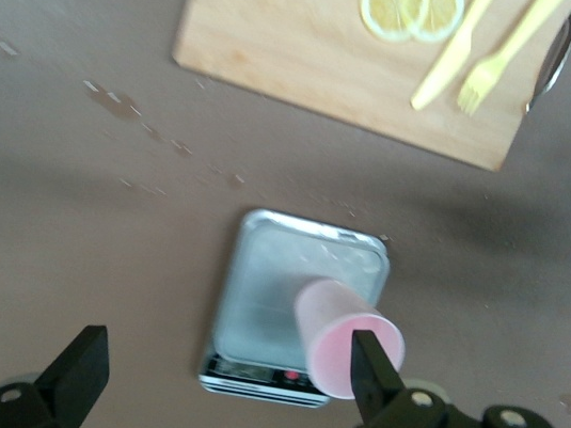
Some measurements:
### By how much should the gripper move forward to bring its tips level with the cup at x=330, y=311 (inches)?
6.4

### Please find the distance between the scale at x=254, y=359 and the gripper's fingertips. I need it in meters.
0.261

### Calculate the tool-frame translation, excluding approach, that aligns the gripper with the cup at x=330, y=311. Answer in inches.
2.7 right; 1.7 down

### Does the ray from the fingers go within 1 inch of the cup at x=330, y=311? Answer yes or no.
No.

